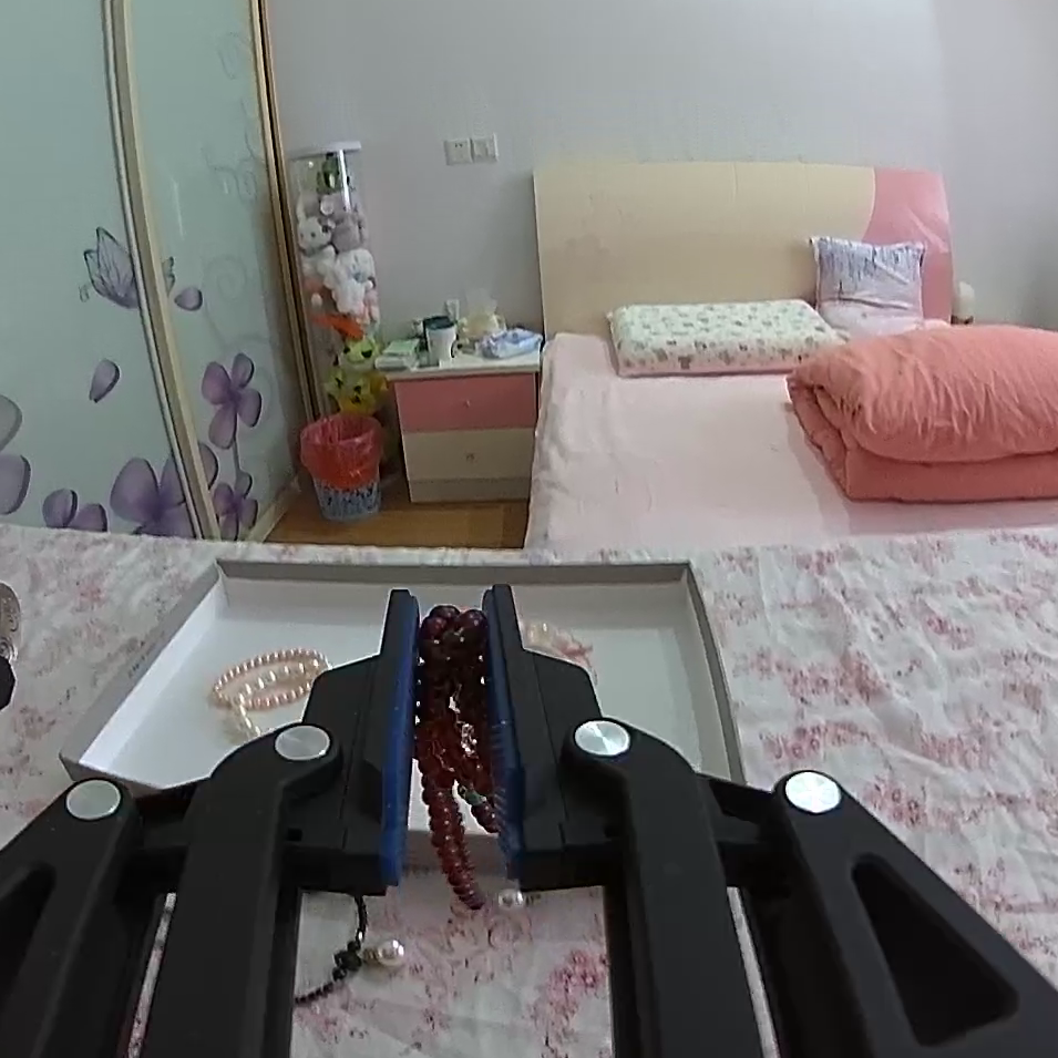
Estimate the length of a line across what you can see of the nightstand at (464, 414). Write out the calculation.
Physical size ~ 46.8 cm
Opposite edges: (462, 354), (468, 499)
Apparent size = sqrt((468 - 462)**2 + (499 - 354)**2) = 145 px
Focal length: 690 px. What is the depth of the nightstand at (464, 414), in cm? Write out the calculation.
Depth = focal length * physical size / apparent size = 690 * 46.8 / 145 = 222.7 cm
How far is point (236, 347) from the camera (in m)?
1.99
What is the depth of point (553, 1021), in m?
0.18
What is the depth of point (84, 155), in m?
1.30
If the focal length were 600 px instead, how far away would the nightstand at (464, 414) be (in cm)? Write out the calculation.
Depth = focal length * physical size / apparent size = 600 * 46.8 / 145 = 193.7 cm
